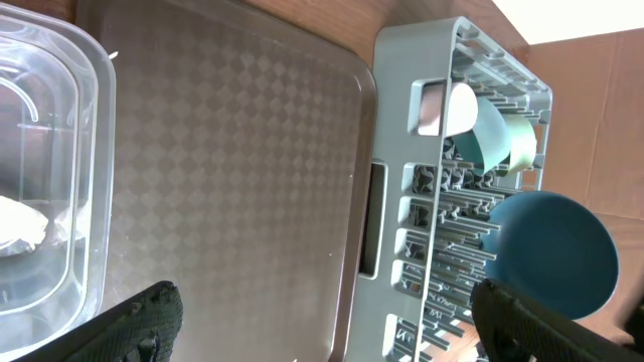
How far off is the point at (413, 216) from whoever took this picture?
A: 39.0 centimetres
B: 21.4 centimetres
A: 39.0 centimetres
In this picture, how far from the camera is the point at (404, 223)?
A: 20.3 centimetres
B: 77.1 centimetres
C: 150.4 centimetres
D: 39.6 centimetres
D: 39.6 centimetres
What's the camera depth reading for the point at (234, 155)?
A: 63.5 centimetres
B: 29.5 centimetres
B: 29.5 centimetres
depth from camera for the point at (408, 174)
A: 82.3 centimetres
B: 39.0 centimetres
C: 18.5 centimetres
B: 39.0 centimetres
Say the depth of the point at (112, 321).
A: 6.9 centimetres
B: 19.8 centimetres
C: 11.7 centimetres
A: 6.9 centimetres
